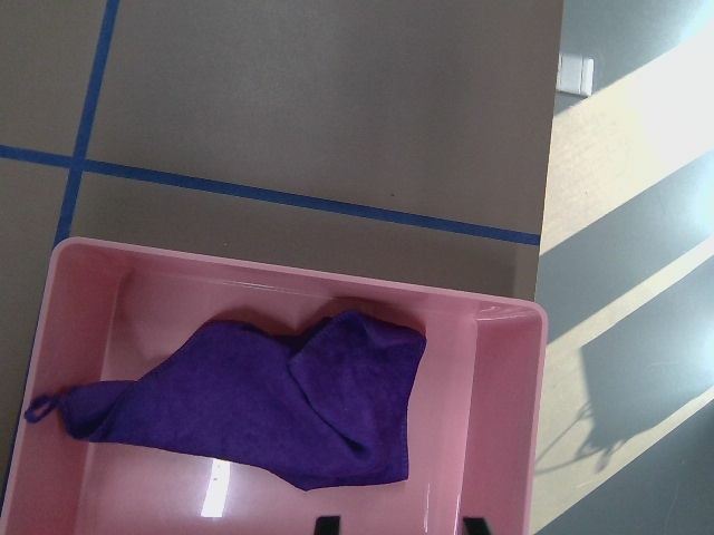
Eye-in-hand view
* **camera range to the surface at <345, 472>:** 15.1 in.
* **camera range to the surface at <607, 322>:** 52.6 in.
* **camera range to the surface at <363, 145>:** 17.8 in.
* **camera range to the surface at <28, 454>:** 12.1 in.
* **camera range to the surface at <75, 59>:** 16.8 in.
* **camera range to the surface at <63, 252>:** 12.4 in.
